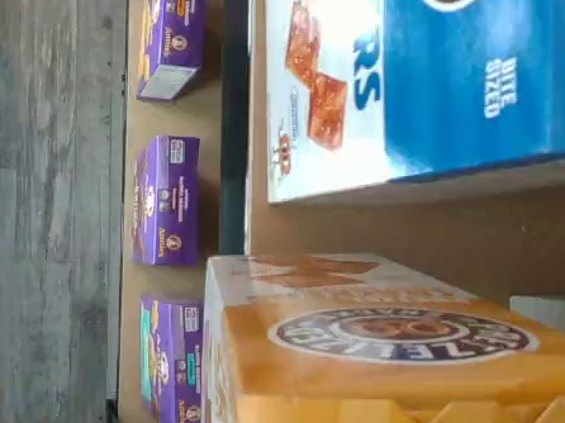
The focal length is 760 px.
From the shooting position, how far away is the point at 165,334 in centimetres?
82.5

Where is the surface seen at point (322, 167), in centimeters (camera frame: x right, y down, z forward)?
(1.5, -1.7, 29.1)

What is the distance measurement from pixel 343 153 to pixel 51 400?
0.860 meters

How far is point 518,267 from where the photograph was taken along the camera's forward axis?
0.402m

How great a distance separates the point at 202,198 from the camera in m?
1.021

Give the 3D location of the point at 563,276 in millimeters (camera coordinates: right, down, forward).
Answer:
(147, 34, 409)

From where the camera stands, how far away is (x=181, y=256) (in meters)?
0.804

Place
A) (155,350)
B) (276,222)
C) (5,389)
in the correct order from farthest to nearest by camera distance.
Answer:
(5,389) > (155,350) > (276,222)

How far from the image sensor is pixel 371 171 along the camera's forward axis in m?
0.248

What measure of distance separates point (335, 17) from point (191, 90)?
76.8 centimetres

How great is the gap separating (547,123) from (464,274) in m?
0.239

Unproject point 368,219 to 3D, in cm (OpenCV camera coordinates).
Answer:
(4.2, 0.4, 38.0)

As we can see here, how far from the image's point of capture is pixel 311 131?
302 millimetres

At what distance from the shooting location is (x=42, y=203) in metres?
1.027

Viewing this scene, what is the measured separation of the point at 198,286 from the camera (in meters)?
1.015

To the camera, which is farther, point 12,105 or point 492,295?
point 12,105

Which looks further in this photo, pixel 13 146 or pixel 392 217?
pixel 13 146

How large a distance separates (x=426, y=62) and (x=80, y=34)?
0.924 m

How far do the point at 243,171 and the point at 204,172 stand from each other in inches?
25.39

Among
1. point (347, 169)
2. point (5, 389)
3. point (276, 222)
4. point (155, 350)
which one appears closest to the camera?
point (347, 169)

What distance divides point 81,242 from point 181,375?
1.054 ft

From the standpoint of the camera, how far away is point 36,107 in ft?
3.386

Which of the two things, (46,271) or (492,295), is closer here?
(492,295)
